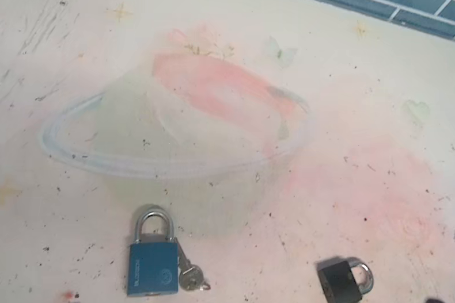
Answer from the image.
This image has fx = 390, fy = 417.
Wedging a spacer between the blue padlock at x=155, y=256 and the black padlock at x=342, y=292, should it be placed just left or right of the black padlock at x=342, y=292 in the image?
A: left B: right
A
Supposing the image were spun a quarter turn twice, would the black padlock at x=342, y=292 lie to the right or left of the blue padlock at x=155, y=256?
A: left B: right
A
